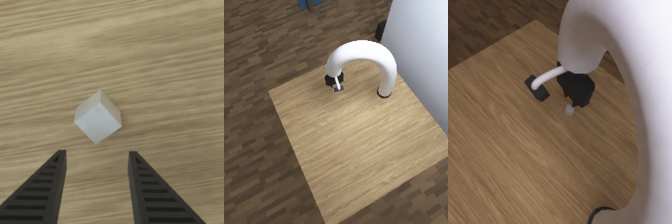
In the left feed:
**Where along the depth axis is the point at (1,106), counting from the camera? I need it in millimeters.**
The range from the camera to the point at (1,106) is 210 mm.

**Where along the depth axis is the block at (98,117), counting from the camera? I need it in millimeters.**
The range from the camera to the block at (98,117) is 190 mm.

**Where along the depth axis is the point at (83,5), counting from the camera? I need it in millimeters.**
The range from the camera to the point at (83,5) is 181 mm.

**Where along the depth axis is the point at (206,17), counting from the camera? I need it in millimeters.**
The range from the camera to the point at (206,17) is 186 mm.

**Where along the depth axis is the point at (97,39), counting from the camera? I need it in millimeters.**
The range from the camera to the point at (97,39) is 190 mm.

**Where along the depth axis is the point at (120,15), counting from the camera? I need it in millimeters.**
The range from the camera to the point at (120,15) is 184 mm.

